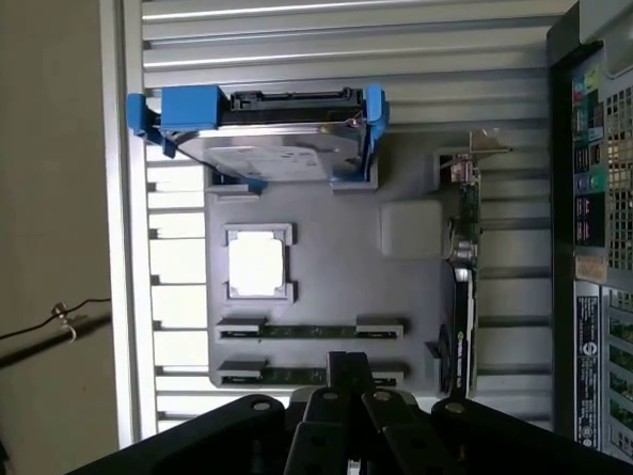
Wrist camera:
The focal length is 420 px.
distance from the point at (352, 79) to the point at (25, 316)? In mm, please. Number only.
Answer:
1376
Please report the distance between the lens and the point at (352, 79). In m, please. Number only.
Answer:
0.345
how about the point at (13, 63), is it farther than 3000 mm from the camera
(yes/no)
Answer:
no
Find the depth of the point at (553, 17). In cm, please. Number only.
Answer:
32.9
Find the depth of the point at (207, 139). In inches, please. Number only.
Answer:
8.0
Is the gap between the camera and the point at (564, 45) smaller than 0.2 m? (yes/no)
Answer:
no
